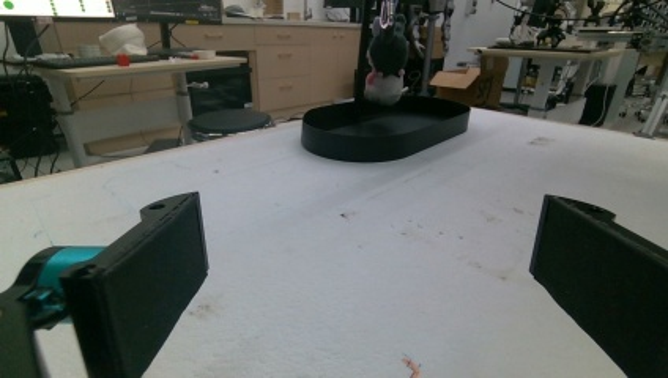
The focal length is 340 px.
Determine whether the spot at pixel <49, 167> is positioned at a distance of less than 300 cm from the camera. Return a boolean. true
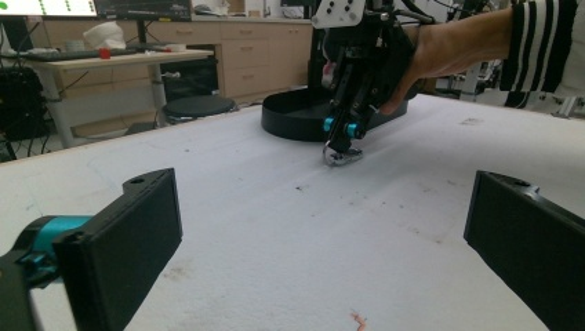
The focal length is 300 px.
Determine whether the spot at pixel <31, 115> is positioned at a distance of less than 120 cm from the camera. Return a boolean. false
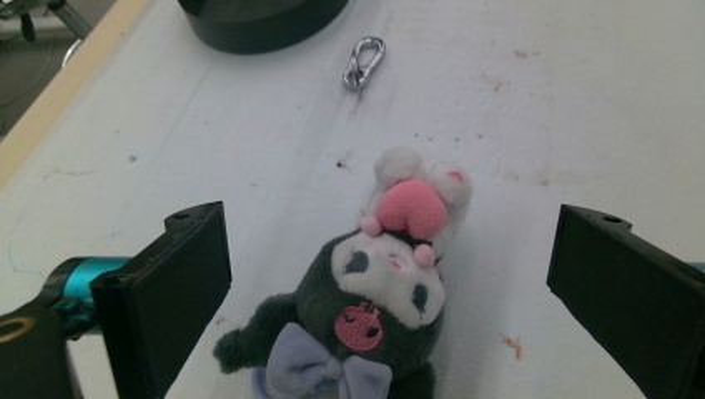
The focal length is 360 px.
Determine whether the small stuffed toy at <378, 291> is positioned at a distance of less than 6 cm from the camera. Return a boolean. false
